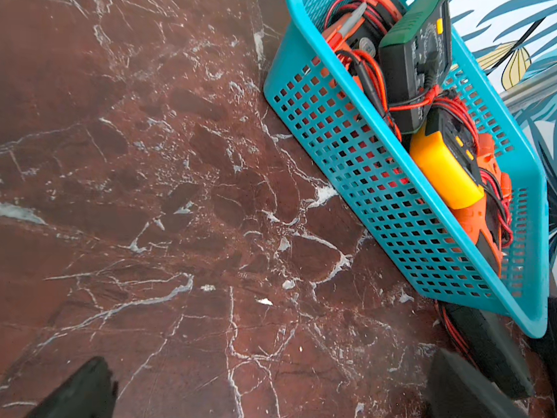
Scanning this image right to left, as in Arabic, would you reach the yellow meter at (446, 173) after or before the centre?
Before.

If you slide a card upward over the picture from the bottom, which of the dark green meter at (416, 55) or the yellow meter at (446, 173) disappears sooner?
The yellow meter.

If you stood in front of the camera, facing it, which way, left or right, would you turn your head to look straight at the dark green meter at (416, 55)?
Left.

Were the photo printed and hung upside down on a wall, which of the yellow meter at (446, 173) or the dark green meter at (416, 55) would be seen nearer the ceiling?
The yellow meter.

